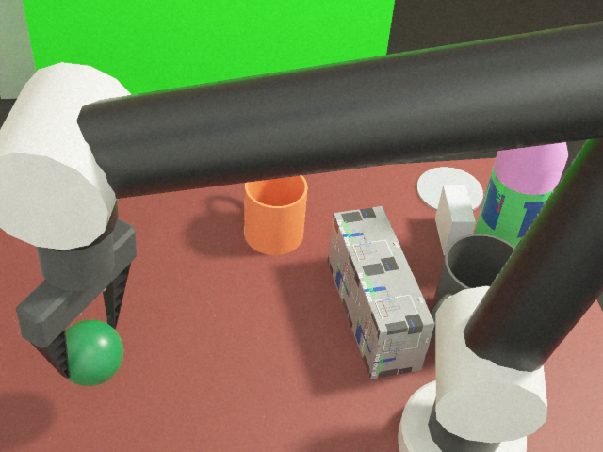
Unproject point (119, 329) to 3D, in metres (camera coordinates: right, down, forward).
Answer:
(-0.211, 0.119, 1.007)

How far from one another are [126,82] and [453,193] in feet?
4.336

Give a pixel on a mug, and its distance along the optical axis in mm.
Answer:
(275, 221), 1057 mm

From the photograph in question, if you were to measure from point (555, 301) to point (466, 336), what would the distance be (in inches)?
4.52

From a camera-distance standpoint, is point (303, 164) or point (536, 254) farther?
point (536, 254)

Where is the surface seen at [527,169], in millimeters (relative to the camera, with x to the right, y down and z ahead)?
(249, -62, 962)

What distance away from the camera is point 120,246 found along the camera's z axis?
800 millimetres

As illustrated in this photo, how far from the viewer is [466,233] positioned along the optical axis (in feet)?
3.573

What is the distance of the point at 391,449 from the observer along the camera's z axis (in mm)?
920

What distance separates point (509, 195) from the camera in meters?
0.997

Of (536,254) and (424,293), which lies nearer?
(536,254)

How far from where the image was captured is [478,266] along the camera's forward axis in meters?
1.035

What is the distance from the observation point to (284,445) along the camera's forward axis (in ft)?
3.003

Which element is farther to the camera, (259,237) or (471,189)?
(471,189)

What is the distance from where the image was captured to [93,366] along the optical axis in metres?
0.848

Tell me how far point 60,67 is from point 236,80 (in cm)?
14.9

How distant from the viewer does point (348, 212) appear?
103.7cm

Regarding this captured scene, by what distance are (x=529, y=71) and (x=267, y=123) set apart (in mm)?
177
